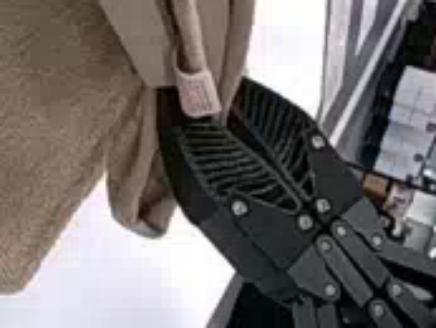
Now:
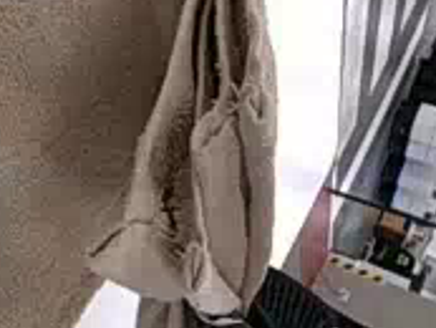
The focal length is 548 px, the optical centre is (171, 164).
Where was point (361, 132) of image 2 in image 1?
[346, 94]
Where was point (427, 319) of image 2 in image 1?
hidden
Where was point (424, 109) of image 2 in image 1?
[409, 72]
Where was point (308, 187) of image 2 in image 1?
hidden
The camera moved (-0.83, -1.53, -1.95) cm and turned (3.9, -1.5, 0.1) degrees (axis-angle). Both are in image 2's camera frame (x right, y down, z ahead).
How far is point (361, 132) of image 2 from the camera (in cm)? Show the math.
Same point in image 1: (346, 94)
Lens distortion: small
Without the rotation = (346, 94) rotated by (-3.9, 1.5, -0.1) degrees = (361, 131)
Shift in y = 131 − 132 = -1 px, too small to triangulate
Depth ≈ 592.1 cm
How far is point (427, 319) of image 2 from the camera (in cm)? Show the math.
Same point in image 1: hidden, so can't triangulate
Depth ≈ 573.7 cm
